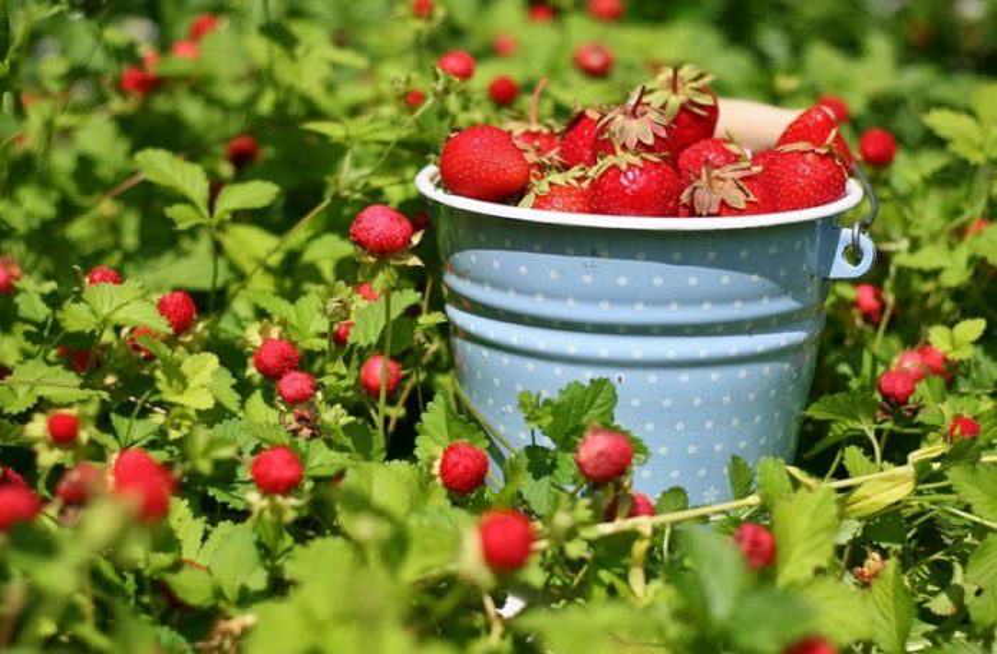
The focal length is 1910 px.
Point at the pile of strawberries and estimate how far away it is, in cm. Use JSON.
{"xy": [649, 158], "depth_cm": 54.5}
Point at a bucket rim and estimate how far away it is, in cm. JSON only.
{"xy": [627, 221], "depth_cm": 51.6}
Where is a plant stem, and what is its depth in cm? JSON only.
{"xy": [385, 369], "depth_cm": 53.9}
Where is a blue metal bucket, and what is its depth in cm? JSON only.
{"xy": [649, 321], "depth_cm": 53.2}
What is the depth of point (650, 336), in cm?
53.6
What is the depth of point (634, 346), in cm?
53.7
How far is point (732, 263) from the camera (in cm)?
52.9
